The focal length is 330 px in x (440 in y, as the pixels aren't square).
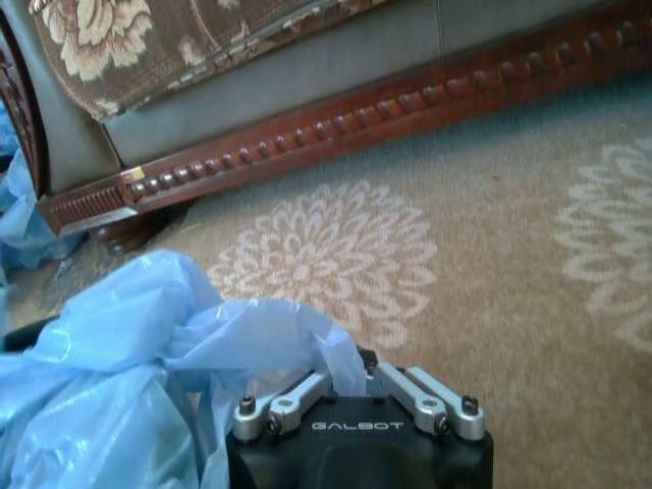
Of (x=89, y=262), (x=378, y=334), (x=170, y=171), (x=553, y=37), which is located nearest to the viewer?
(x=378, y=334)

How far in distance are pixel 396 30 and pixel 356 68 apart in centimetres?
7.9

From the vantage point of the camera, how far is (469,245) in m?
0.495

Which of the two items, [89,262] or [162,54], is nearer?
[162,54]

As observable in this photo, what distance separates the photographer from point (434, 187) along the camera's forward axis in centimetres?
60.9

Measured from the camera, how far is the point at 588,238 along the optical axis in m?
0.433

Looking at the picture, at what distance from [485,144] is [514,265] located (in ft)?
0.886

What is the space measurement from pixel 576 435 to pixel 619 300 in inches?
5.85

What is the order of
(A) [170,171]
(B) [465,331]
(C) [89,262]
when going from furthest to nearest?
(C) [89,262]
(A) [170,171]
(B) [465,331]

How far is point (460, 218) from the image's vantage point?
1.754 feet

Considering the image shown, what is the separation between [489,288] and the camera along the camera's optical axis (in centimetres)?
43.3

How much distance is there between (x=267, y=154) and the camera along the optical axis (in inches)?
25.44

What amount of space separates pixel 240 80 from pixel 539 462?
23.28 inches

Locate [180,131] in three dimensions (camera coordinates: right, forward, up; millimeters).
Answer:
(-296, 660, 179)

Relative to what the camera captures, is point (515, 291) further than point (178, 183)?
No

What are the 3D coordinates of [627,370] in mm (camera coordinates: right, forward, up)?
(291, 322, -87)

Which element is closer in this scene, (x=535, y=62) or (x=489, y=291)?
(x=489, y=291)

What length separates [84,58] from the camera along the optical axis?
0.527 metres

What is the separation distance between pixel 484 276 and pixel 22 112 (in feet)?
2.929

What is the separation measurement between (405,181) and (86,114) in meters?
0.642

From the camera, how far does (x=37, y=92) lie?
64.7 cm

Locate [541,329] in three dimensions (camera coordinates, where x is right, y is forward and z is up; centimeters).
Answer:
(24.2, 37.6, -6.7)

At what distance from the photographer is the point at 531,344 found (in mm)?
367
